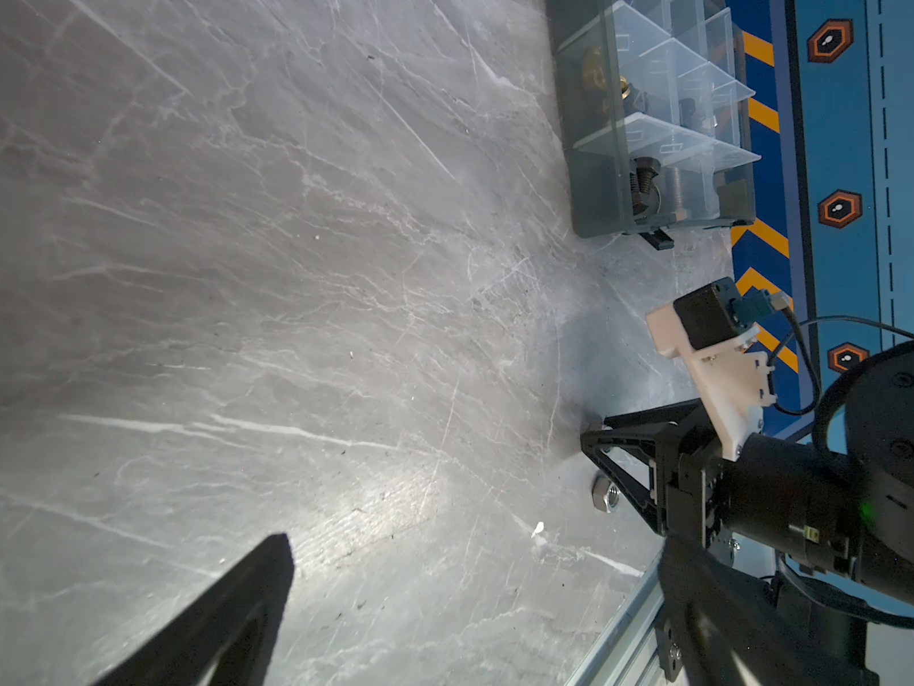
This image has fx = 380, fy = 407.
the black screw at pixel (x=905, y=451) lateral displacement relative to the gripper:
Right 6.3 in.
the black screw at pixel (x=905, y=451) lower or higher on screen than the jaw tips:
Higher.
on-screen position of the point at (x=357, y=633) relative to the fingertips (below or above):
Below.
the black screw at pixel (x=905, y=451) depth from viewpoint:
5.6 in.
